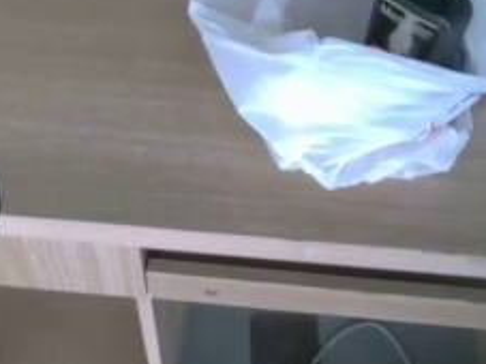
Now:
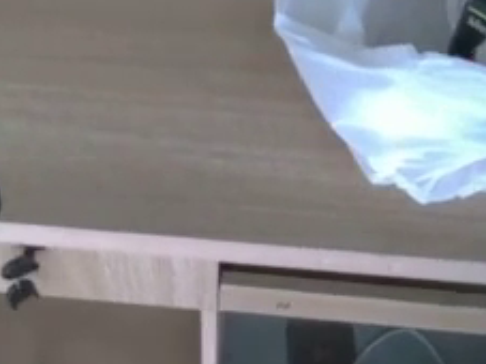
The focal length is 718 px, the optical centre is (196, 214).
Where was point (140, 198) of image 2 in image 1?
[57, 184]
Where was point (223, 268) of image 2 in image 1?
[148, 255]
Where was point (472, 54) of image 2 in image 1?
[386, 42]
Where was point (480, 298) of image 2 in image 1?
[404, 285]
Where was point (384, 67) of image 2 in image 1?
[285, 53]
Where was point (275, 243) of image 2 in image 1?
[187, 228]
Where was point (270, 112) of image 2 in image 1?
[193, 100]
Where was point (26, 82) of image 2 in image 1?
out of view
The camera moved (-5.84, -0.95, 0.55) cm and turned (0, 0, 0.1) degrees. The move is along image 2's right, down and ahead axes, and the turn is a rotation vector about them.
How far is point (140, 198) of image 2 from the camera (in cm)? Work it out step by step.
In image 1: (57, 184)
Lens distortion: small
Corrected for the turn = (57, 184) rotated by (0, 0, -0.1) degrees = (57, 184)
Disparity in x = 57 − 140 = -83 px
Pixels from centre = 57 − 196 = -139 px
Depth = (focal length × move right − pixels from centre × move ahead) / disparity = (718 × (-5.84) − (-139) × 0.55) / (-83) = (-4193.12 − (-76.45)) / (-83) = -4116.67 / (-83) = 49.6 cm
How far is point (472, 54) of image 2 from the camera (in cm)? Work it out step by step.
In image 1: (386, 42)
Lens distortion: small
Corrected for the turn = (386, 42) rotated by (0, 0, -0.1) degrees = (386, 42)
Disparity in x = 386 − 472 = -86 px
Pixels from centre = 386 − 196 = 190 px
Depth = (focal length × move right − pixels from centre × move ahead) / disparity = (718 × (-5.84) − 190 × 0.55) / (-86) = (-4193.12 − 104.5) / (-86) = -4297.62 / (-86) = 50.0 cm
